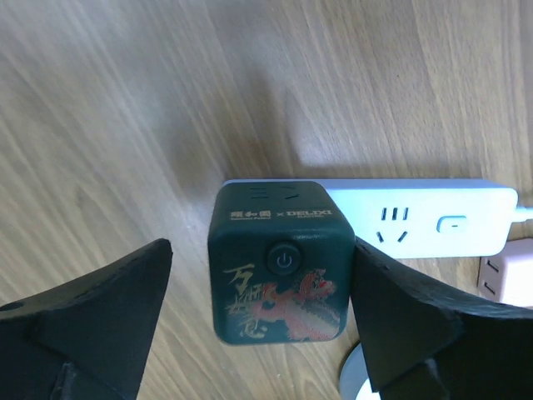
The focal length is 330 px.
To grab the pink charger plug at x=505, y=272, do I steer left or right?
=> Confirmed: right.
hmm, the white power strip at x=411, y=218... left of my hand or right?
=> right
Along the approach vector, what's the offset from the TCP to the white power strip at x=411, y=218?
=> Around 31 mm forward.
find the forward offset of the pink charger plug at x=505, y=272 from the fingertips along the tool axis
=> 18 mm along the approach axis.
